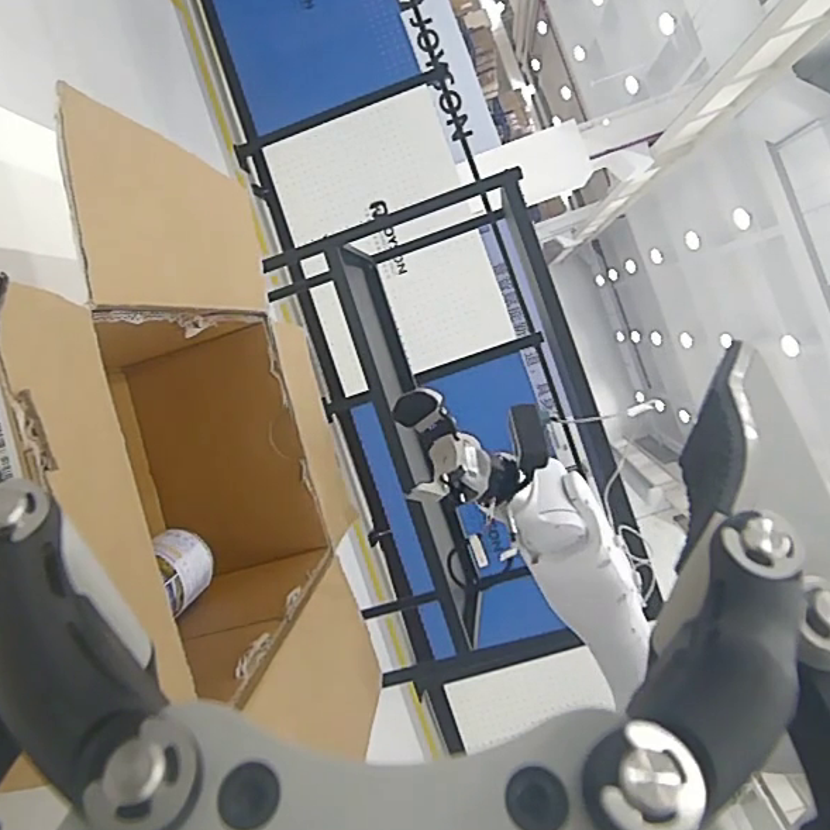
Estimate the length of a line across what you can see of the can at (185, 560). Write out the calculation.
Actual size ≈ 5.8 cm
Endpoints: (177, 528), (196, 599)
Size in the image = √((196 − 177)² + (599 − 528)²) = 73 px
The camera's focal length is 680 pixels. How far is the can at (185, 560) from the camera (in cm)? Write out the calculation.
Depth = focal length × actual size / size in the image = 680 × 5.8 / 73 = 54.0 cm
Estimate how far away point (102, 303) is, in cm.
34.5
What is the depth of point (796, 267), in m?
5.167
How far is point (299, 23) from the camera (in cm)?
342.9
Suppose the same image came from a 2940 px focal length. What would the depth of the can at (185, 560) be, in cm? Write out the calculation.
Depth = focal length × actual size / size in the image = 2940 × 5.8 / 73 = 233.6 cm
